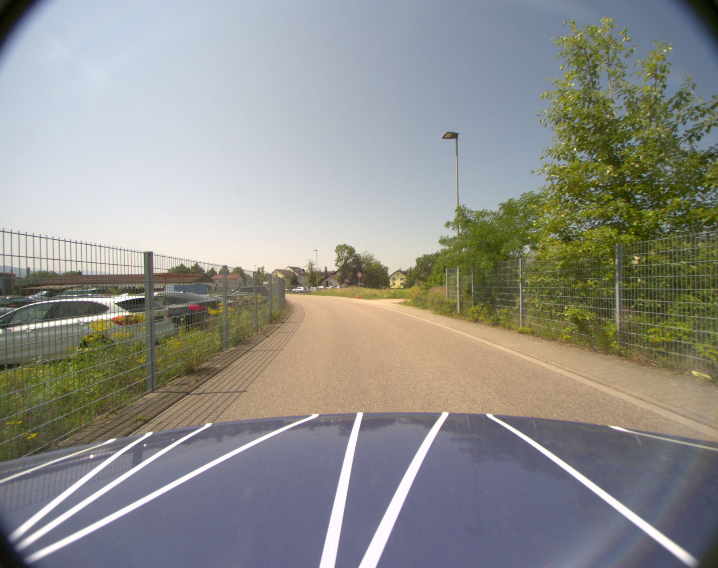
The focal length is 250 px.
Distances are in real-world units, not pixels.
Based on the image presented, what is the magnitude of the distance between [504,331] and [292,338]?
21.8 feet

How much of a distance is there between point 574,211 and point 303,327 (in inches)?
379

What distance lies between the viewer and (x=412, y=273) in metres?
77.9

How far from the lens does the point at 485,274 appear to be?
8.57m

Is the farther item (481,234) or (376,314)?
(376,314)

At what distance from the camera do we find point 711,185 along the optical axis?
437 cm

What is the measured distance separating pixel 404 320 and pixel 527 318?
5067 millimetres

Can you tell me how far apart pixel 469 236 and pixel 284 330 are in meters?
7.62

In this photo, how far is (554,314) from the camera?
6.27m

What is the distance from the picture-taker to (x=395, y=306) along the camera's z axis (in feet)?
57.9

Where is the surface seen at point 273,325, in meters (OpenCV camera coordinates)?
(-3.72, 1.65, 10.84)

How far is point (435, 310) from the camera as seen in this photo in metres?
13.0

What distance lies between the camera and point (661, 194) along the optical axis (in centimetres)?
484

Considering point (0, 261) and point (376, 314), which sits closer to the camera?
point (0, 261)

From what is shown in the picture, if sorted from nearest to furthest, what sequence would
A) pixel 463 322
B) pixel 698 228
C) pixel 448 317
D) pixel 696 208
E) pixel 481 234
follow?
pixel 698 228, pixel 696 208, pixel 481 234, pixel 463 322, pixel 448 317

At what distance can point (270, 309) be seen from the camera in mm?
11036

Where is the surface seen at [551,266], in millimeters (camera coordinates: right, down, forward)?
(4778, -513, 6303)

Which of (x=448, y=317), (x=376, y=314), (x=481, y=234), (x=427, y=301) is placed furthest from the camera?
(x=427, y=301)

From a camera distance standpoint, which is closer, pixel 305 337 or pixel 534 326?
pixel 534 326

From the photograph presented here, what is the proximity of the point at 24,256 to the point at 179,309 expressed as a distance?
2.28 meters

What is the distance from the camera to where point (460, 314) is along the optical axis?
1023cm

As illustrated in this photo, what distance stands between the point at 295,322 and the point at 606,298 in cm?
1077

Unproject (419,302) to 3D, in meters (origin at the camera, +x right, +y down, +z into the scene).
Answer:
(3.64, 0.97, 15.53)
